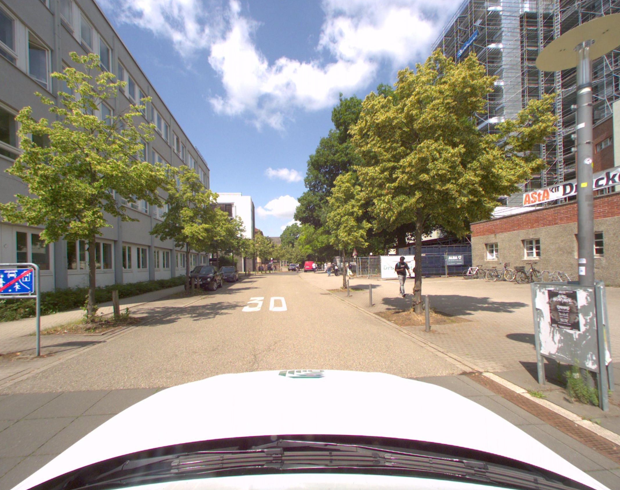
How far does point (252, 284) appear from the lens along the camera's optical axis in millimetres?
21463

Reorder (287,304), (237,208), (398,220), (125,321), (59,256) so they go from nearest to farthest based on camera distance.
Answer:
(125,321) < (398,220) < (287,304) < (59,256) < (237,208)

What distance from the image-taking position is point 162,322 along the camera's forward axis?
7.58m

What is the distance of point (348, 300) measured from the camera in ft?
37.9

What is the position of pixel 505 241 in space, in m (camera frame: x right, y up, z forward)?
(12.50, 0.17, 18.64)

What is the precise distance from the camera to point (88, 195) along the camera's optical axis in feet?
20.0

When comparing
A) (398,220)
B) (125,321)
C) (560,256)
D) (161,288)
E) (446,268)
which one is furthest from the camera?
(446,268)

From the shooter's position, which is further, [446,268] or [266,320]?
[446,268]

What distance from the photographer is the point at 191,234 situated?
538 inches

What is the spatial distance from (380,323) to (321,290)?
367 inches

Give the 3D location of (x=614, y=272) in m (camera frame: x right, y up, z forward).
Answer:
(13.31, -1.22, 12.88)

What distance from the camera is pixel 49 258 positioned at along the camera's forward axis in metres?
11.6

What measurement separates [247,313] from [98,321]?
3.86 metres

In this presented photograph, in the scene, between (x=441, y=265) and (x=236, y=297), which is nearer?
(x=236, y=297)

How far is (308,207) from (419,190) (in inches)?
1154

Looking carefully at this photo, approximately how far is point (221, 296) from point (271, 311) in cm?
627

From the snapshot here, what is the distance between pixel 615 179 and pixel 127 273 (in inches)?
1037

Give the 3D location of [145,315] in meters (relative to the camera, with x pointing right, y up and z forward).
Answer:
(-5.30, -2.23, 8.69)

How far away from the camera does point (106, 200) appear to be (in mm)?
7524

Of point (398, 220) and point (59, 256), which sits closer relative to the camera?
point (398, 220)

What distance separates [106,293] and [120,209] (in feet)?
19.8

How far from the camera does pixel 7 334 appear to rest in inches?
238

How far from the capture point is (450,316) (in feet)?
25.2
